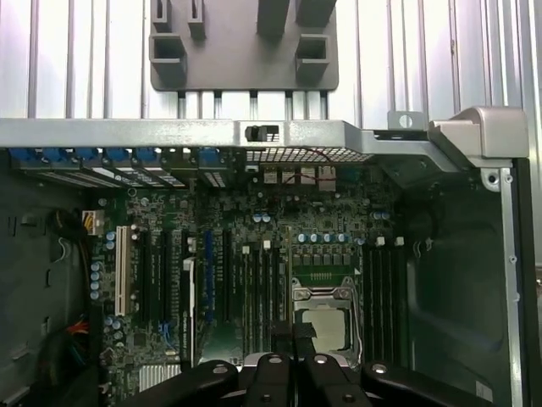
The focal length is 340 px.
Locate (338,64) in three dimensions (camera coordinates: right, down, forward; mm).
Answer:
(78, -163, 379)

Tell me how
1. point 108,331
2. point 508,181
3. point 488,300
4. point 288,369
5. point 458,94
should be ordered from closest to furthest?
1. point 288,369
2. point 508,181
3. point 488,300
4. point 108,331
5. point 458,94

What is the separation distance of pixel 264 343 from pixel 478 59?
40.7 centimetres

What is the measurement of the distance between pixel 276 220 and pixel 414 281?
15.6 cm

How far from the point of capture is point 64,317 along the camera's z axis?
0.295m

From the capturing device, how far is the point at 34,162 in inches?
8.91

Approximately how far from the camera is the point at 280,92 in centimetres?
37.6

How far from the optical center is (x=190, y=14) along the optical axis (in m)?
0.345

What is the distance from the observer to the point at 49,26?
0.365 meters

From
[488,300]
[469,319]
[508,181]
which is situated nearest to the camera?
[508,181]

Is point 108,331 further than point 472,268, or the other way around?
point 108,331

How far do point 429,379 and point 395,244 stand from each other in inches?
9.97

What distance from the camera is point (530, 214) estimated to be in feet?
0.677

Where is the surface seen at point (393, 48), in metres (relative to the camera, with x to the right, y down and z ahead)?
(0.145, -0.187, 0.389)

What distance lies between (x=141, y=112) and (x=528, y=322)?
38.1 centimetres

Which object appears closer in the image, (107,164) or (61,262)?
(107,164)

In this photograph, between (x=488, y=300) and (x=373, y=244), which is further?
(x=373, y=244)

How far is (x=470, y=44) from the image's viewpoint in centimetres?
39.5

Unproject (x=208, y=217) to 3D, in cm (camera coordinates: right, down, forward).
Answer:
(-6.2, 0.9, 34.2)

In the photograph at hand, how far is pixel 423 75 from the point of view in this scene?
0.389m

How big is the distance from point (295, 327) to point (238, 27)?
0.339 m

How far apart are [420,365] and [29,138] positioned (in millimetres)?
371

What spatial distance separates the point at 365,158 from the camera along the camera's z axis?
30.4cm
